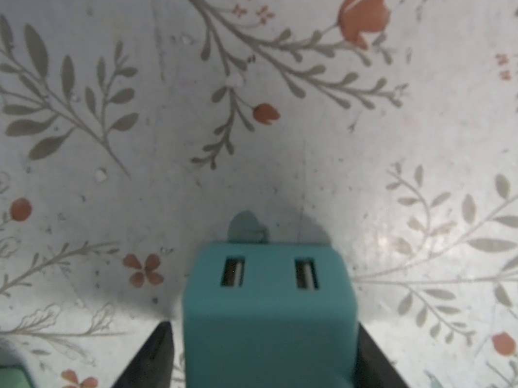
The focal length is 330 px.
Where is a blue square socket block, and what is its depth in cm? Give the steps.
Position in the image: (271, 300)
Edges: (184, 344), (357, 344)
Apparent span = 357 - 184 = 173 px
Physical span ~ 3.8 cm
Depth = focal length * physical span / apparent span = 330 * 3.8 / 173 = 7.2 cm
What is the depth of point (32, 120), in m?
0.09
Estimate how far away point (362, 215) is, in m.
0.09
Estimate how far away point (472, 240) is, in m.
0.09
